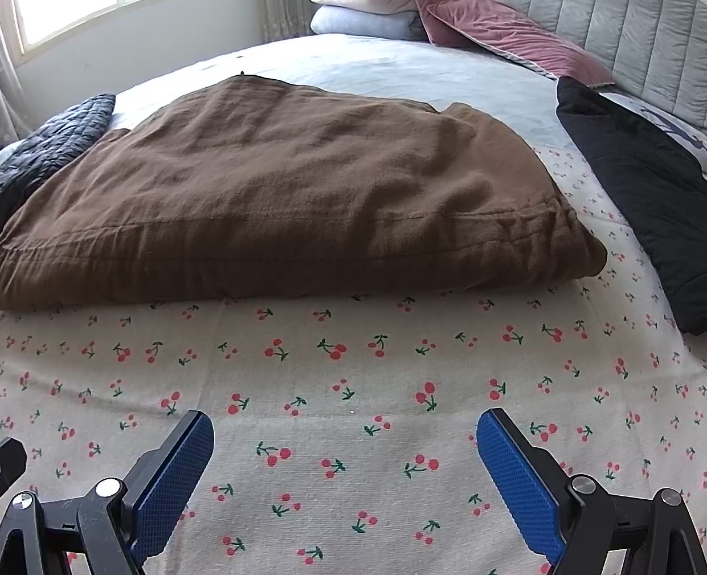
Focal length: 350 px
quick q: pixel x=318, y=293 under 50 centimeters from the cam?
Yes.
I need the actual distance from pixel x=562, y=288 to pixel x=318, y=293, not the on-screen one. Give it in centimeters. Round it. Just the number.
19
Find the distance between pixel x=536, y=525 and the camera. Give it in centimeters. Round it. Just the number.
6
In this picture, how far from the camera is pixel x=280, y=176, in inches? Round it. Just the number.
9
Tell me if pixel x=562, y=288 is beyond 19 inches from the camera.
No.
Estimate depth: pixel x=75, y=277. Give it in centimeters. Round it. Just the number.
21
